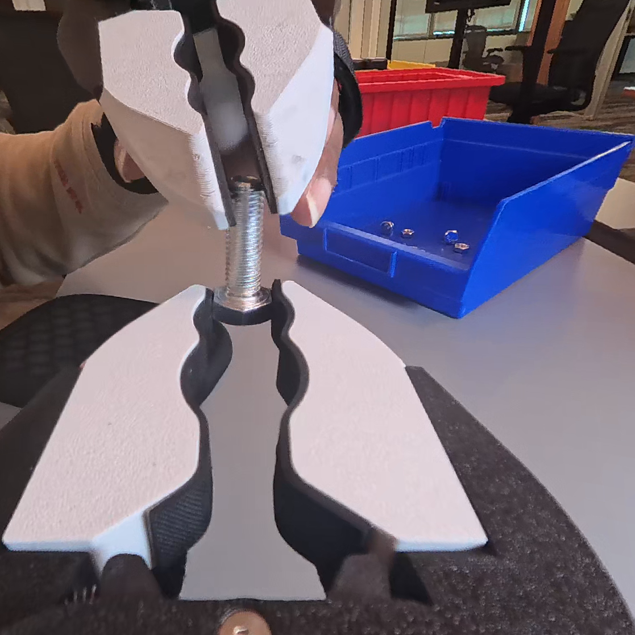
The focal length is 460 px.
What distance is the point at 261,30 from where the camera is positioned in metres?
0.12

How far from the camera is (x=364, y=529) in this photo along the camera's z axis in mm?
66

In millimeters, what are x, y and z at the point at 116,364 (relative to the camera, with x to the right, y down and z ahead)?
(-43, 10, 89)

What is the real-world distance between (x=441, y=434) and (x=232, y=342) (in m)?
0.28

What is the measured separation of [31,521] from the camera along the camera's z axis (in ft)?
0.20

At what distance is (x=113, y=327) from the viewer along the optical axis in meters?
0.33

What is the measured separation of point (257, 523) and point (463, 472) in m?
0.17

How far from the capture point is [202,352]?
0.10 meters

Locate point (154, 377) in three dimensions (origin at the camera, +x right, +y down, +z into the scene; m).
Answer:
(-0.033, 0.012, 0.087)

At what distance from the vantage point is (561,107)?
335.4 centimetres

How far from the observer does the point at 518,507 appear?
73 mm

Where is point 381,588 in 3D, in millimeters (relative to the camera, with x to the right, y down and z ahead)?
(7, 34, 59)

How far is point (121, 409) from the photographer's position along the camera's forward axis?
79 millimetres

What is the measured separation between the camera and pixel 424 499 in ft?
0.24
